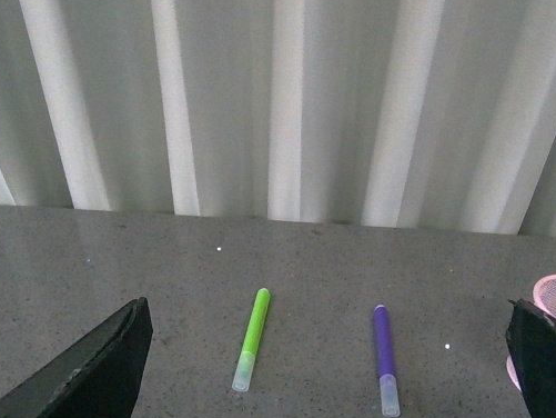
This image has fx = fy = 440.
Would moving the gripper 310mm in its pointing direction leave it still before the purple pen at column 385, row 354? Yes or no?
no
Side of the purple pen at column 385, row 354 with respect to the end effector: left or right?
Right!
